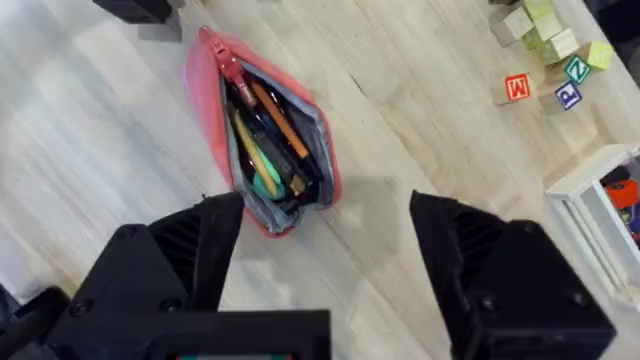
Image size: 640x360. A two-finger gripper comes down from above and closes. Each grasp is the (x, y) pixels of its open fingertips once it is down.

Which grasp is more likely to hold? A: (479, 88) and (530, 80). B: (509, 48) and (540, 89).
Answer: A

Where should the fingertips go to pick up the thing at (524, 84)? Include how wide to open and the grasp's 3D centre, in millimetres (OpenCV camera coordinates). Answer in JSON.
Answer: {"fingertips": [[498, 65], [524, 110]], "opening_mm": 67, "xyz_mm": [237, -110, 464]}

